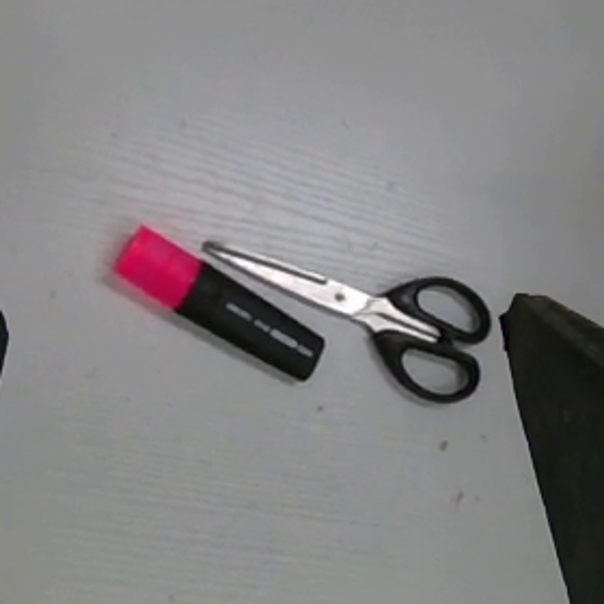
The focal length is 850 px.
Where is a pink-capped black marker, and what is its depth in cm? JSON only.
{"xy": [162, 270], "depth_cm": 37.3}
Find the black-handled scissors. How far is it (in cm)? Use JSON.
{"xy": [402, 326], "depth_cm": 42.6}
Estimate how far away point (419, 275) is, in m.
0.441
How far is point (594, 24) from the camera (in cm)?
52.8
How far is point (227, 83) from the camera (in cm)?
42.2
